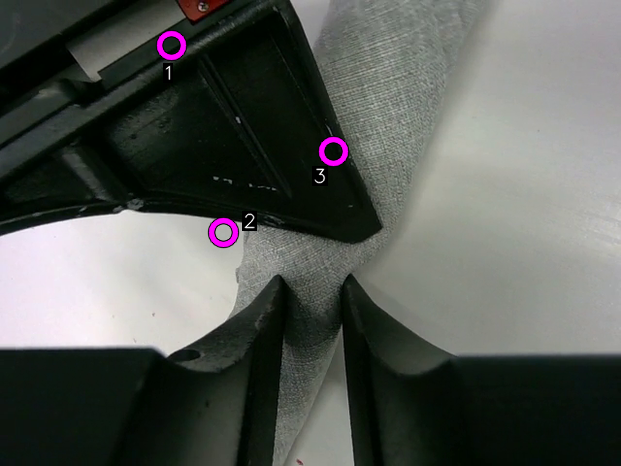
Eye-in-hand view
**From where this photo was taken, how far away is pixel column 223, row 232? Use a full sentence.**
The estimated depth of pixel column 223, row 232 from the camera is 214mm.

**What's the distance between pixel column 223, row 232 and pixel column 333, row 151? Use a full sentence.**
The distance from pixel column 223, row 232 to pixel column 333, row 151 is 116mm.

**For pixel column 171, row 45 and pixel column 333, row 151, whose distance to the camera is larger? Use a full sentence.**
Measured from the camera, the farther of pixel column 171, row 45 and pixel column 333, row 151 is pixel column 333, row 151.

